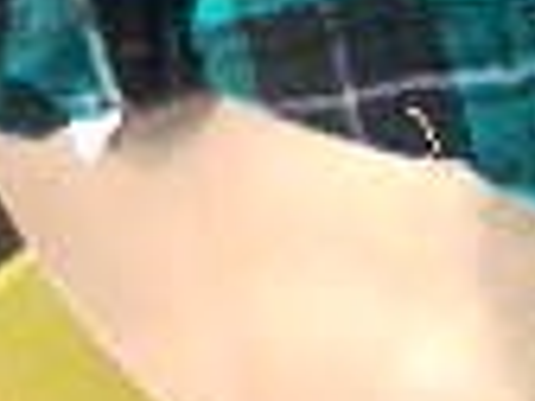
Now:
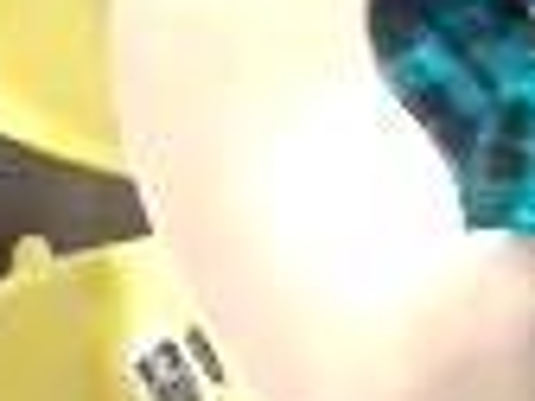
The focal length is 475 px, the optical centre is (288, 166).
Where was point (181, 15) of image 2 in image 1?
out of view
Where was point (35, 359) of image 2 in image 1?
[53, 344]
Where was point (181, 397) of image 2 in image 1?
hidden
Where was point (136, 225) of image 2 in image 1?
hidden
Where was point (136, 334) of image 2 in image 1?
hidden
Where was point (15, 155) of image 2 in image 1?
hidden
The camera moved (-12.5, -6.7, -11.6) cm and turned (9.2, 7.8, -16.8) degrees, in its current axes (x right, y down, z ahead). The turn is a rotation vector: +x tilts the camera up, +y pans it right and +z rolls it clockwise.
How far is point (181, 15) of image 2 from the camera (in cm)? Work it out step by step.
Match in image 1: out of view, so can't triangulate
Estimated depth ≈ 36.6 cm
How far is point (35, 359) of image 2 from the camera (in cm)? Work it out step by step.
Match in image 1: (53, 344)
Lens distortion: too large to triangulate
Estimated depth ≈ 69.2 cm
